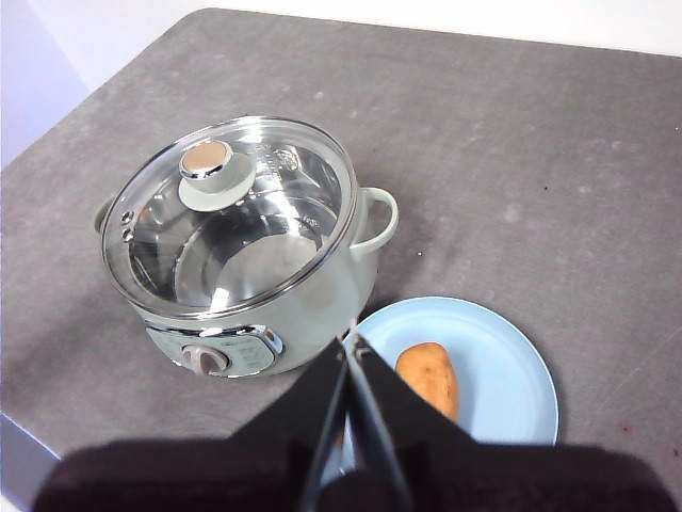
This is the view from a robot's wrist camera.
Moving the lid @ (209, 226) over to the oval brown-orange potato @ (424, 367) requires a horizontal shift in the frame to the right.
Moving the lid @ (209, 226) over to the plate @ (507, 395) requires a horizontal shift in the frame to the right.
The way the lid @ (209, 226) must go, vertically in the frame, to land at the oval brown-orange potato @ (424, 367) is down.
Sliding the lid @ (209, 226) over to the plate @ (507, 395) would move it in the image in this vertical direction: down.
